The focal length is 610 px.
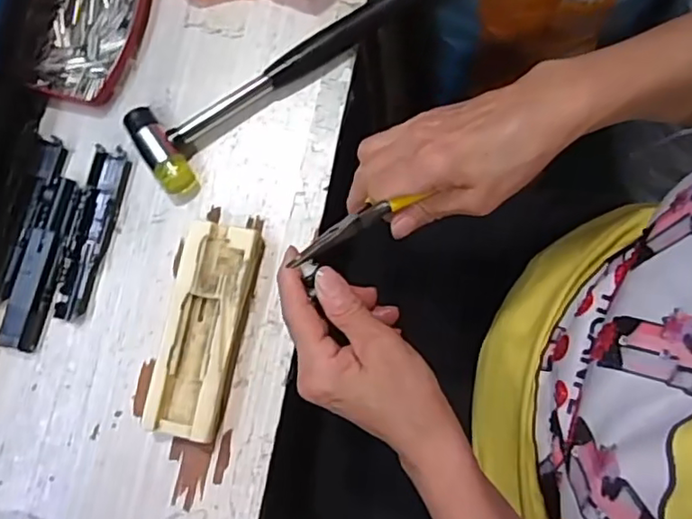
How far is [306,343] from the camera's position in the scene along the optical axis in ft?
1.004

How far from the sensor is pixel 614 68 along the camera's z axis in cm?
33.2

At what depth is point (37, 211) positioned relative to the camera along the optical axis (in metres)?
0.412

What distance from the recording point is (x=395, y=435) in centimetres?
30.7

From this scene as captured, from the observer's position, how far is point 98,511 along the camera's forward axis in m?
0.384

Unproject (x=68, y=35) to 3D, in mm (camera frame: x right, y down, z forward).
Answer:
(-203, -163, 441)

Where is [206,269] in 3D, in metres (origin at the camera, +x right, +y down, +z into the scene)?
(-0.091, 0.007, 0.396)

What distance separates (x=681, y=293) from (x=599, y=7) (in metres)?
0.469

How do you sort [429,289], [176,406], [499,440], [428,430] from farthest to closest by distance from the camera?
[429,289], [499,440], [176,406], [428,430]

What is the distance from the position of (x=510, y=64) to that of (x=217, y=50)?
1.316 feet

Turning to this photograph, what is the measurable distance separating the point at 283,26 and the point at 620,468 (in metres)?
0.361

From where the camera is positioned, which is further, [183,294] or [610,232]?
[610,232]

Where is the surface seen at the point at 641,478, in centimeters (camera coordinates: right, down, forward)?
(11.9, 8.9, 24.7)

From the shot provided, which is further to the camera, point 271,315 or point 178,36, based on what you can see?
point 178,36

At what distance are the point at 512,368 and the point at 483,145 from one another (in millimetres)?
175

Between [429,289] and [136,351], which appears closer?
[136,351]

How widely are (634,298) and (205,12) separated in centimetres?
35.3

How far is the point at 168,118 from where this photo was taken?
1.429ft

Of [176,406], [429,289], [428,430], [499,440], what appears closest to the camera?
[428,430]

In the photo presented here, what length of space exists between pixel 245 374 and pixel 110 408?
0.301 ft

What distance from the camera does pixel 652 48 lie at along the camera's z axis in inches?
13.37

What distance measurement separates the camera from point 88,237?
1.363ft

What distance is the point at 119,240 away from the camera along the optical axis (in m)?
0.421
